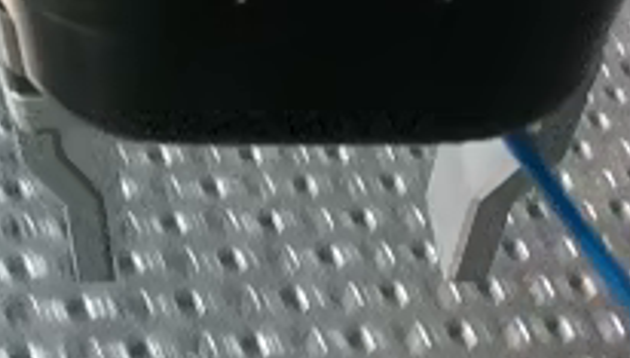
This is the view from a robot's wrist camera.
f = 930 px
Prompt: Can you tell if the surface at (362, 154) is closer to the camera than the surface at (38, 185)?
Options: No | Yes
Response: No

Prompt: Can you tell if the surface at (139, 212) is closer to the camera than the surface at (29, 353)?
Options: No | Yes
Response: No

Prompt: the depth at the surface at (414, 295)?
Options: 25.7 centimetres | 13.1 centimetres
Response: 25.7 centimetres

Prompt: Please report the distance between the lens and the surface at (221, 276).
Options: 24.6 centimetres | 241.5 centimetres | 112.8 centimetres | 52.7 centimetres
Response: 24.6 centimetres

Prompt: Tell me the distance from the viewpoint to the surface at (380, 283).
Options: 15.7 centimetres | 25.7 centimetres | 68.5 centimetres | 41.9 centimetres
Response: 25.7 centimetres

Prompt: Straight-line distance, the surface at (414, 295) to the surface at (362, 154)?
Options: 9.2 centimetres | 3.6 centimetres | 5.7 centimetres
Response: 5.7 centimetres

